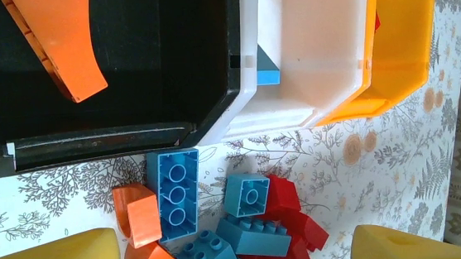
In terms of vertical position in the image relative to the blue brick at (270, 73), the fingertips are further down.
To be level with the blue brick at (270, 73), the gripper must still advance 150 mm.
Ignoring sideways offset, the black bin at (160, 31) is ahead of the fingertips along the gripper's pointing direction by 157 mm.
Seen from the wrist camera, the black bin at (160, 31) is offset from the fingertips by 50 mm left.
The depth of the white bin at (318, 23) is 262 mm.
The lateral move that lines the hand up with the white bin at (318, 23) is 70 mm right.
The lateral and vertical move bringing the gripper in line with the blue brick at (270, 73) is 26 mm right and 4 mm up.
